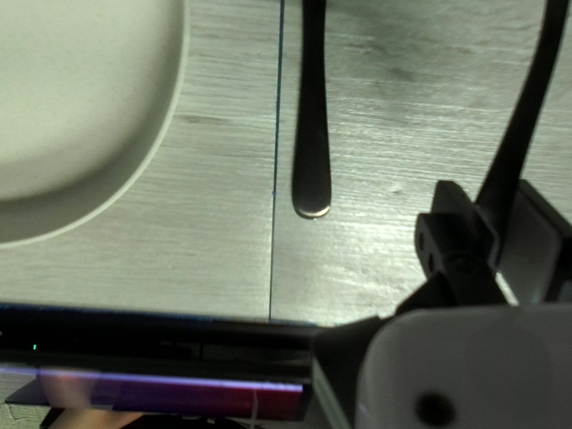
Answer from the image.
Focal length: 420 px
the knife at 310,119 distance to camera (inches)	8.5
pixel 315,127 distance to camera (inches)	8.5
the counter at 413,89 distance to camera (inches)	8.2
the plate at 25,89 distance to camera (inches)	8.6
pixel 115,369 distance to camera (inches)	11.0
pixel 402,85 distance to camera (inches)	8.1
